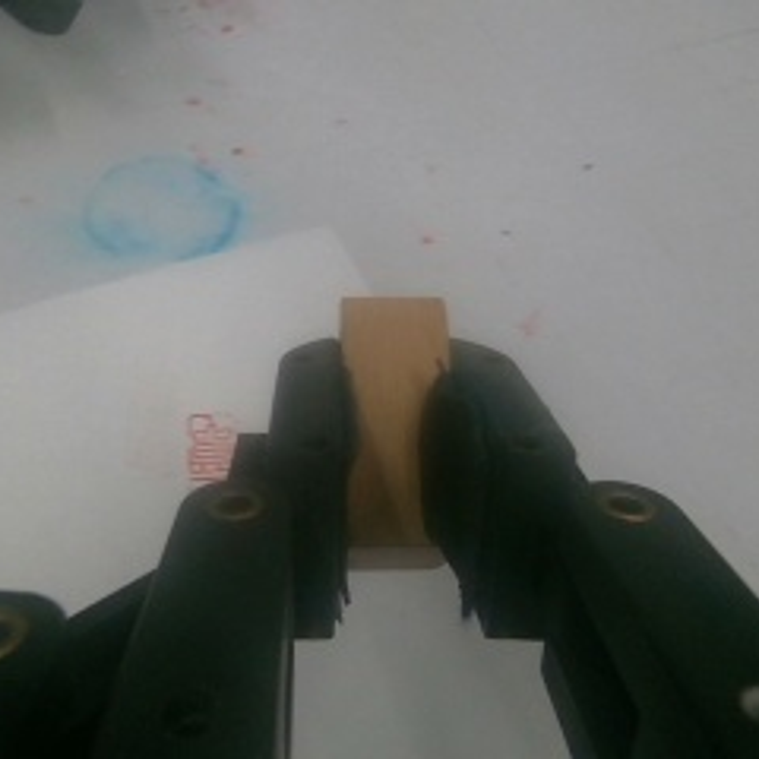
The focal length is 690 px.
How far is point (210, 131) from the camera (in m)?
0.24
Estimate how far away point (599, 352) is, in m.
0.21
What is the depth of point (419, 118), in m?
0.26
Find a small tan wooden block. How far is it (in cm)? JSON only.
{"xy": [393, 327], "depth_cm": 10.4}
